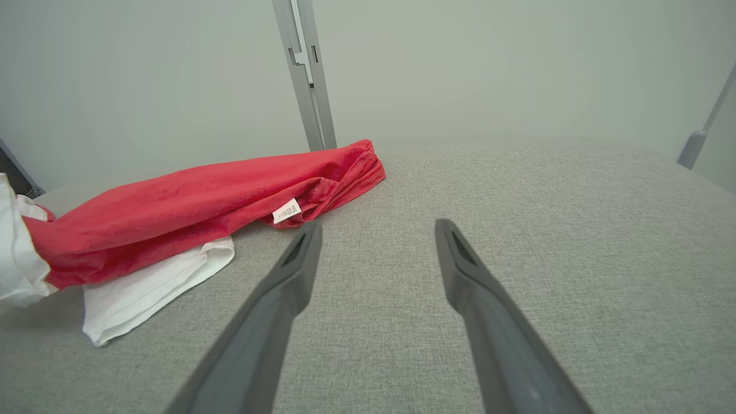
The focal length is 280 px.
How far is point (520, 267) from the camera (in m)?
0.221
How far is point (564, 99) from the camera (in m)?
0.659
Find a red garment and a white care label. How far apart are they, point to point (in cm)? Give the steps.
Red garment: at (157, 216), depth ≈ 24.5 cm
White care label: at (290, 209), depth ≈ 27.0 cm
Offset across the image ≈ 11.1 cm
Depth offset = 27.0 - 24.5 = 2.5 cm
Straight-line distance = √(offset across the image² + depth offset²) = √(11.1² + 2.5²) = 11.4 cm
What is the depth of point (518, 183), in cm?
31.7
